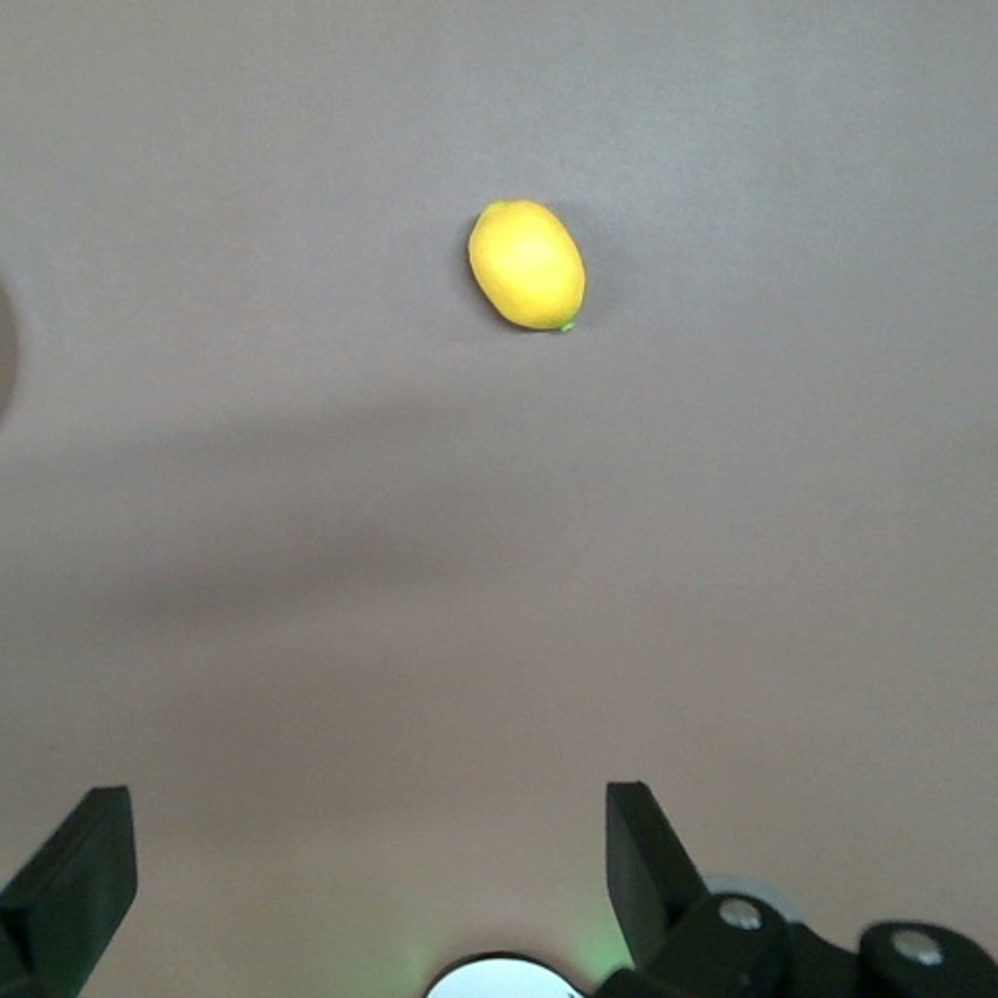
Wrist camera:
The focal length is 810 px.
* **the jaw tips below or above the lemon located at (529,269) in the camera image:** below
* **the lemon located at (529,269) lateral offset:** right: 7.8 cm
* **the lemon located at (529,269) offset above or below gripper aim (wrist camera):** up: 16.3 cm
